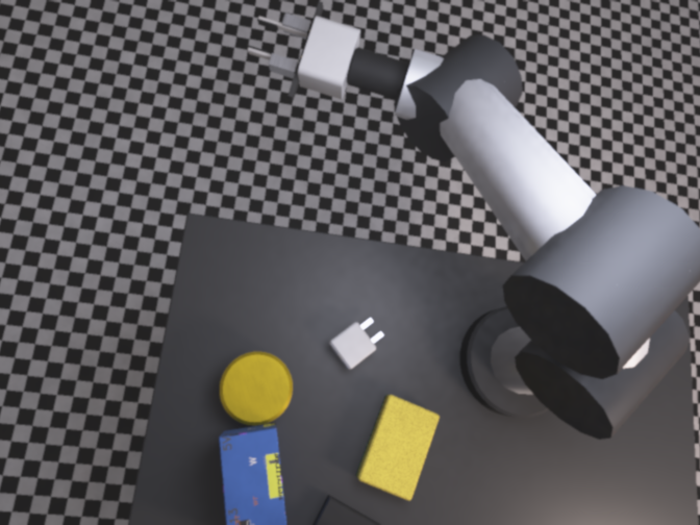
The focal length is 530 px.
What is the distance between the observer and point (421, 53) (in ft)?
2.084

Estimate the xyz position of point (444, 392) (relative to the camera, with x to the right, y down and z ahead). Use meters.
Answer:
(0.123, 0.170, 0.685)

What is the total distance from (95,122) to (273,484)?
111.4 centimetres

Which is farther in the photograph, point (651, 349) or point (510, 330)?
point (510, 330)

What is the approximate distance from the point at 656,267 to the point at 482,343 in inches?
12.15

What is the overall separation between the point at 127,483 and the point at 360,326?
2.668 feet

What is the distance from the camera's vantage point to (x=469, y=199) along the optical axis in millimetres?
1436

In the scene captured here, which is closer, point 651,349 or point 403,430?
point 651,349

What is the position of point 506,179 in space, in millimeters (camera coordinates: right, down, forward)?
(149, -78, 498)

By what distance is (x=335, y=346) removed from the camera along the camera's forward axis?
0.657 metres

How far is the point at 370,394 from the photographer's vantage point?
2.198 feet

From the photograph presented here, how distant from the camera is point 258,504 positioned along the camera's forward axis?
55.6cm

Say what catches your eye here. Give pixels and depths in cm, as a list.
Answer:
- sponge (397, 447): 63.7 cm
- plug (354, 344): 66.1 cm
- can (255, 388): 61.7 cm

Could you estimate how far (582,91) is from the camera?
1.570 m

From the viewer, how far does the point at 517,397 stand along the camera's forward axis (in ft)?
2.171

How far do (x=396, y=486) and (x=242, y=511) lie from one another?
0.184 m

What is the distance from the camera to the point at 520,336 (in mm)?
607
